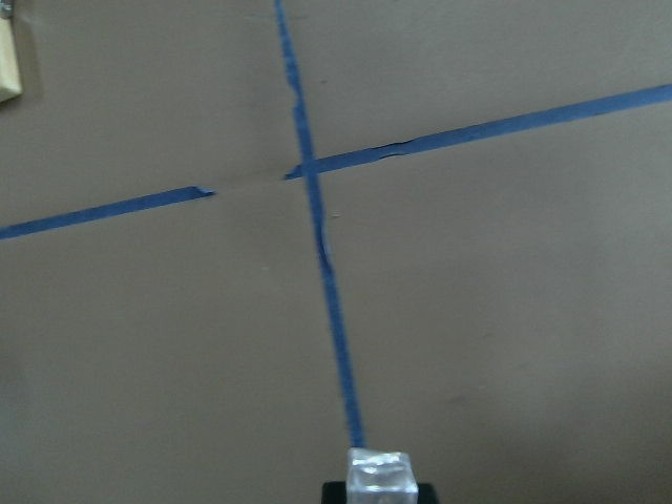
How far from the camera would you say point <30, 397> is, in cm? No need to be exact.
39cm
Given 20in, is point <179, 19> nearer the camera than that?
Yes
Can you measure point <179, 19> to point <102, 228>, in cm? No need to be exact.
17cm
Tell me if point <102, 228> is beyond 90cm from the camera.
No
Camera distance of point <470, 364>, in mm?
315mm
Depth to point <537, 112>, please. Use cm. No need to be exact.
31cm
